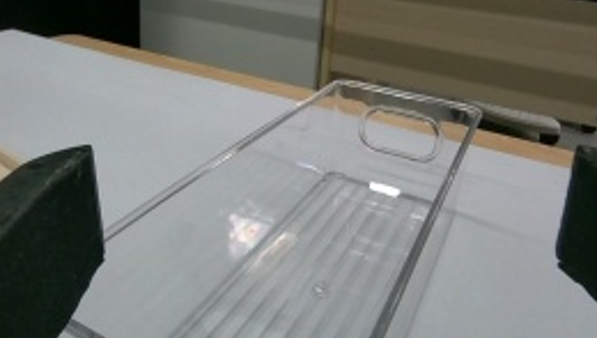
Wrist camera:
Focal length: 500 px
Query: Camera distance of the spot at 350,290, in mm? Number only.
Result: 263
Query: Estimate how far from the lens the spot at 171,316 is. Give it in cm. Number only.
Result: 22.6
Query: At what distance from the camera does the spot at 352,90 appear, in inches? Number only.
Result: 13.2
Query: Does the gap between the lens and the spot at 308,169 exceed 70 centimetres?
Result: no
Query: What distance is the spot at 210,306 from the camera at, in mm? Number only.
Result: 245
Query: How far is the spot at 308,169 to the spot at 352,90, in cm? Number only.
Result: 6.0
